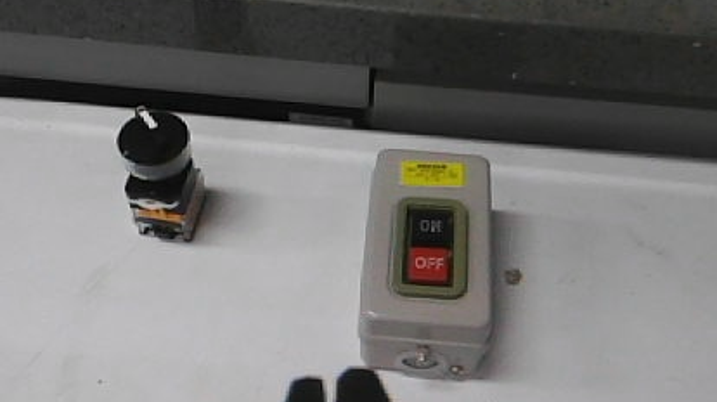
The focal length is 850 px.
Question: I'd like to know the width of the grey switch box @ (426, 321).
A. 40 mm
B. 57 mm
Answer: B

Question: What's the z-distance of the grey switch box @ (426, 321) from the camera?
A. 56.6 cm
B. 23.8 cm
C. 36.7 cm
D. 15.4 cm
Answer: C

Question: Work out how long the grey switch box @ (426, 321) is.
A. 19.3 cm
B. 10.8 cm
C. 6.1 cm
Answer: B

